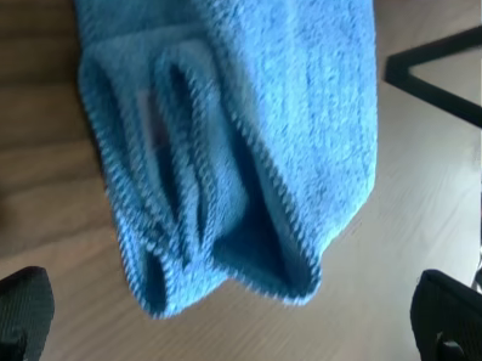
<question>How far forward along the gripper's pointing direction does the blue cloth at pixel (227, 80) sit relative to the gripper's fingertips? Measure in m.</question>
<answer>The fingertips would draw level with the blue cloth after a forward move of 0.048 meters.</answer>
<question>Move the jaws to point at the blue cloth: how far each way? Measure in m.</question>
<answer>In the plane at right angles to the fingers, the tool must move to align with the blue cloth by 0.001 meters to the right and 0.038 meters up.</answer>
